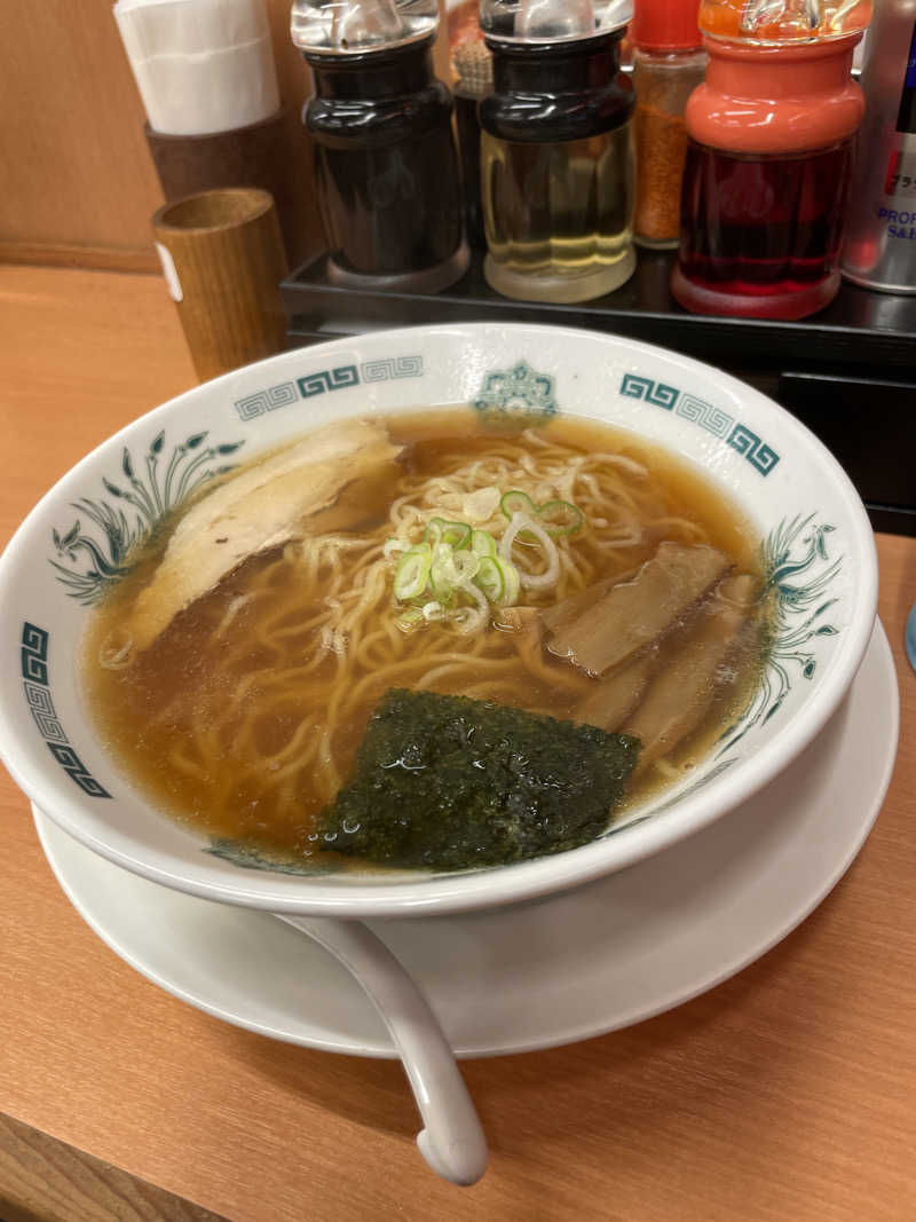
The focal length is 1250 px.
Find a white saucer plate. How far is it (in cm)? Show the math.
Location: (542, 941)
Edge pixels: (157, 984), (865, 837)
Apparent size = √((865 - 157)² + (984 - 837)²) = 723 px
True size ≈ 15.7 cm
Depth = focal length × true size / apparent size = 1250 × 15.7 / 723 = 27.1 cm
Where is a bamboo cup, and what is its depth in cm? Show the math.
Location: (223, 275)
Edge pixels: (214, 192), (236, 365)
Apparent size = √((236 - 214)² + (365 - 192)²) = 174 px
True size ≈ 6.5 cm
Depth = focal length × true size / apparent size = 1250 × 6.5 / 174 = 46.7 cm
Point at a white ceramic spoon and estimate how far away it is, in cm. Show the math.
Location: (413, 1047)
Edge pixels: (337, 917), (479, 1177)
Apparent size = √((479 - 337)² + (1177 - 917)²) = 296 px
True size ≈ 5.7 cm
Depth = focal length × true size / apparent size = 1250 × 5.7 / 296 = 24.1 cm
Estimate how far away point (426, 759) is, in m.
0.297
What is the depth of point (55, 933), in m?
0.302
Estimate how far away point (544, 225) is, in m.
0.403
